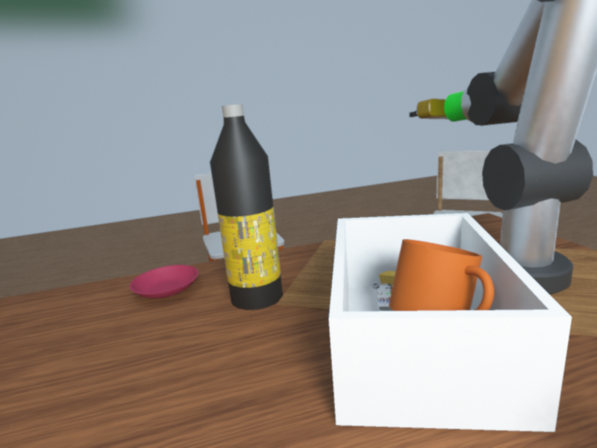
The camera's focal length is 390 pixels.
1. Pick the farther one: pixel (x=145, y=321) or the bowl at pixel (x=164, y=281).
the bowl at pixel (x=164, y=281)
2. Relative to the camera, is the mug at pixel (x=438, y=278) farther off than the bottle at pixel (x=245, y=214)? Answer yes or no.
no
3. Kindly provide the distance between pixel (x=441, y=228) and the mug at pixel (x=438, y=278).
19.8 cm
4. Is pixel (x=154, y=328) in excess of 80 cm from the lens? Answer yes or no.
no
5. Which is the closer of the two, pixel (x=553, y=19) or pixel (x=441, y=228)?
pixel (x=553, y=19)
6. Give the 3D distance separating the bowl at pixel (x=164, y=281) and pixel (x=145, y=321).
13.4 cm
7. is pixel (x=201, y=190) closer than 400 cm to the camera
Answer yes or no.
yes
